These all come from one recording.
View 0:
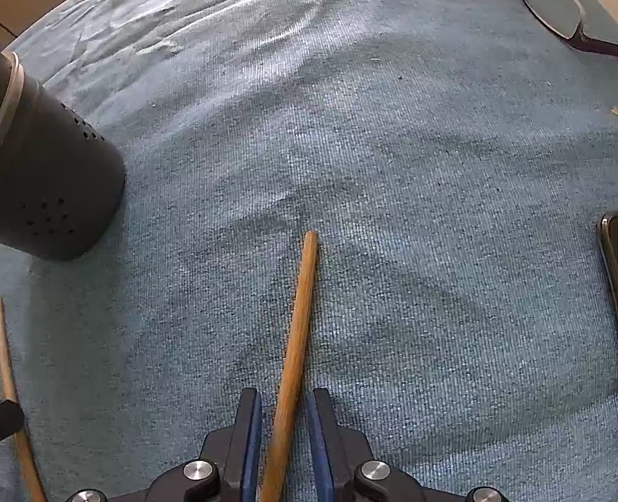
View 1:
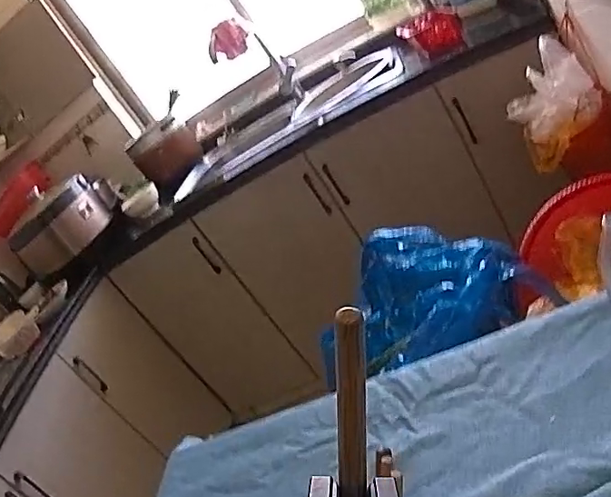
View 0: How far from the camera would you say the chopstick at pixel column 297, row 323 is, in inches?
The camera sees the chopstick at pixel column 297, row 323 at a depth of 5.1 in.

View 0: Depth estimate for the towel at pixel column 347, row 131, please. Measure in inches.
From where the picture was taken, the towel at pixel column 347, row 131 is about 6.0 in away.

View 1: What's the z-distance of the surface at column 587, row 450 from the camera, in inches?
The distance between the lens and the surface at column 587, row 450 is 14.6 in.

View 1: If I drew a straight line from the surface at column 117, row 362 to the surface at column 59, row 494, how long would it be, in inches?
The actual distance between the surface at column 117, row 362 and the surface at column 59, row 494 is close to 18.4 in.

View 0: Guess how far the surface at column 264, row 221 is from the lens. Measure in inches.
The estimated depth of the surface at column 264, row 221 from the camera is 5.8 in.

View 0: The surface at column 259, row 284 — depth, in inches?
The surface at column 259, row 284 has a depth from the camera of 5.5 in.

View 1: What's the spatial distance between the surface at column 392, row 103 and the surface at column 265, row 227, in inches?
The segment joining the surface at column 392, row 103 and the surface at column 265, row 227 has a length of 18.9 in.

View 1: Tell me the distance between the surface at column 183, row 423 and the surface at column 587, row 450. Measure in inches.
The distance from the surface at column 183, row 423 to the surface at column 587, row 450 is 58.0 in.

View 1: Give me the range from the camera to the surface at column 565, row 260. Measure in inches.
The surface at column 565, row 260 appears at a camera distance of 32.8 in.

